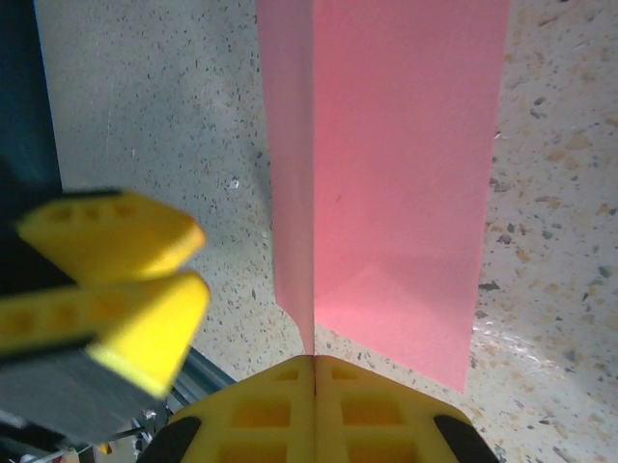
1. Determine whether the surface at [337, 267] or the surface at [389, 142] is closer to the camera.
The surface at [389, 142]
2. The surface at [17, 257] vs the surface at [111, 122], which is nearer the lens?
The surface at [17, 257]
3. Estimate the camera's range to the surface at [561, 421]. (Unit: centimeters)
9.8 centimetres
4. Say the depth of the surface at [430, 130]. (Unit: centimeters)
11.3 centimetres
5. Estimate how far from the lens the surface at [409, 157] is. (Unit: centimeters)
12.0 centimetres
